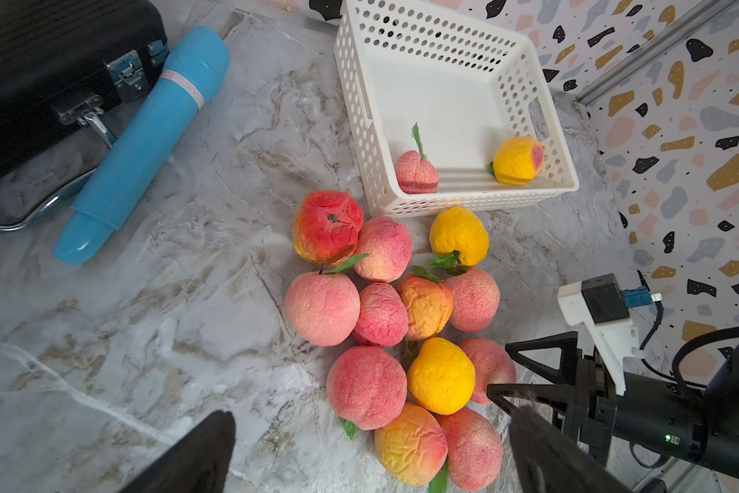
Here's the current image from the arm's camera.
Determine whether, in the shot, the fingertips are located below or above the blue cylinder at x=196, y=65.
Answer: The fingertips appear below the blue cylinder at x=196, y=65 in the shot.
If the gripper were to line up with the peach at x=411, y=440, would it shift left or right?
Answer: Right, as far as I can tell.
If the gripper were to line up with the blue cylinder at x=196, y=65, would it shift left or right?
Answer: Left, as far as I can tell.
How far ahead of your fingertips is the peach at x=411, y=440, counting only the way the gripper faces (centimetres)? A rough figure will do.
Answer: Something like 10 cm.
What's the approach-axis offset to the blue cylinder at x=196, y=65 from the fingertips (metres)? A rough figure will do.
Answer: That'd be 0.25 m.
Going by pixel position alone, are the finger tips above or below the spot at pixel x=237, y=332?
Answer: The finger tips appear below the spot at pixel x=237, y=332 in the photo.
